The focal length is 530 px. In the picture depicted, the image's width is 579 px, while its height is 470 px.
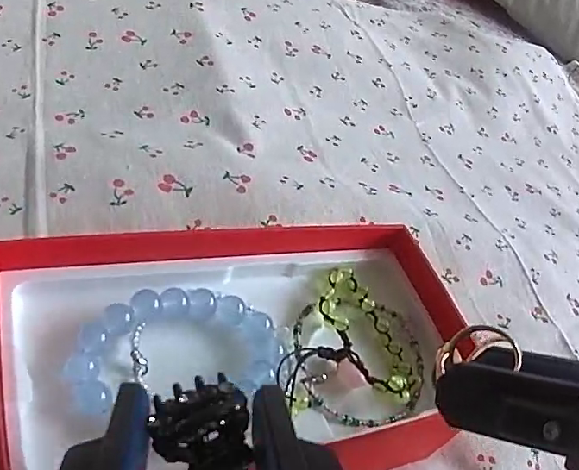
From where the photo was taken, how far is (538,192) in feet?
1.391

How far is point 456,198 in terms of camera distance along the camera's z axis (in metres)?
0.372

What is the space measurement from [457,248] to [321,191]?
0.094 meters

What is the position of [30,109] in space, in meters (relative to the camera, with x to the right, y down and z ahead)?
(-0.155, -0.080, 0.291)

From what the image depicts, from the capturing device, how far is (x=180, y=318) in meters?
0.183

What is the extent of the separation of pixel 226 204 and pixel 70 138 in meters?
0.099

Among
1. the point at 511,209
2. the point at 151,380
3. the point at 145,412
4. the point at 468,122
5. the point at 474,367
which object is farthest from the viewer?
the point at 468,122

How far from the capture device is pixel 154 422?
10.9 cm

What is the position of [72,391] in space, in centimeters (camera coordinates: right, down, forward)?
(-6.6, 4.8, 14.9)

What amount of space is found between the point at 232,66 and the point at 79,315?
0.802 ft

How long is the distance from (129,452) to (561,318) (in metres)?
0.311

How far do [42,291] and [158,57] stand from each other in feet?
0.751

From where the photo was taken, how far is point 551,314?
315 mm

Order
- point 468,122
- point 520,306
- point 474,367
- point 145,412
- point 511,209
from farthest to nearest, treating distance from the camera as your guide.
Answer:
point 468,122
point 511,209
point 520,306
point 474,367
point 145,412

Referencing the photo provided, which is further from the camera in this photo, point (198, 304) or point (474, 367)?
point (198, 304)

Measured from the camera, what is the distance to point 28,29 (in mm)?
319

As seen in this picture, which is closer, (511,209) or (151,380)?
(151,380)

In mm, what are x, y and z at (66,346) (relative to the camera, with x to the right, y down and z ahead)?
(-72, 36, 160)

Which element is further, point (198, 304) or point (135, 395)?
point (198, 304)

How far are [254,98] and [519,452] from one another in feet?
0.891

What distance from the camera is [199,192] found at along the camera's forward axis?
0.902 feet

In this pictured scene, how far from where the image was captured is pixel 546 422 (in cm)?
11.2

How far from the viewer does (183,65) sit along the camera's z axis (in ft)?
1.147
